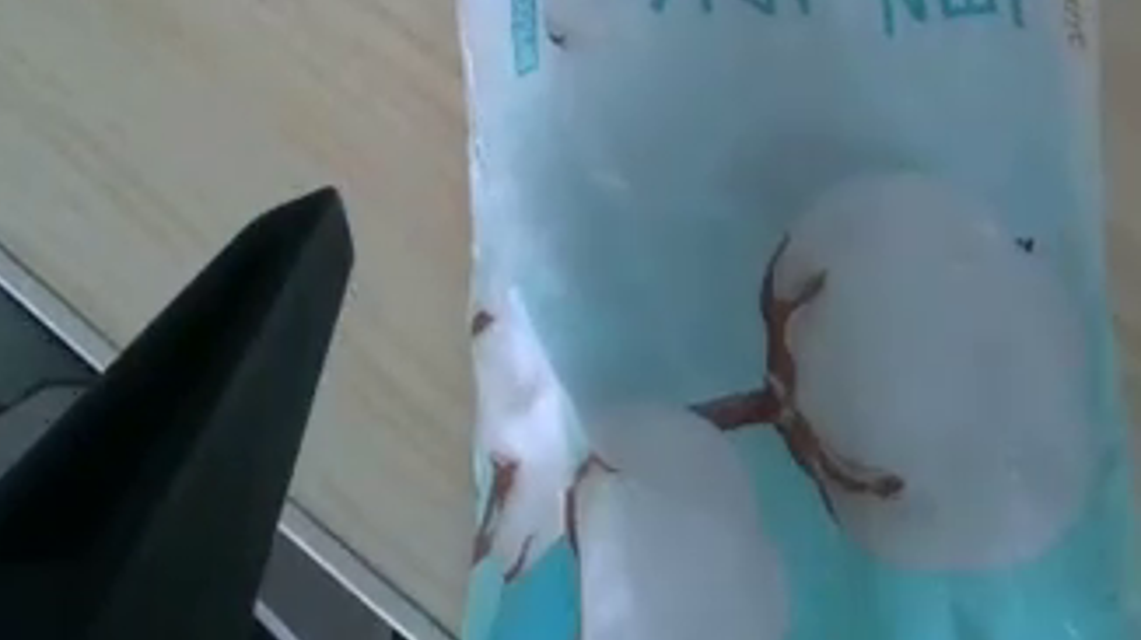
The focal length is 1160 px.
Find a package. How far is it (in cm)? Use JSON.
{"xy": [810, 638], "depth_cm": 13.0}
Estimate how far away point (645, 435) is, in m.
0.136
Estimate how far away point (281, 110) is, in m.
0.235
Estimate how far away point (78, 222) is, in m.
0.229
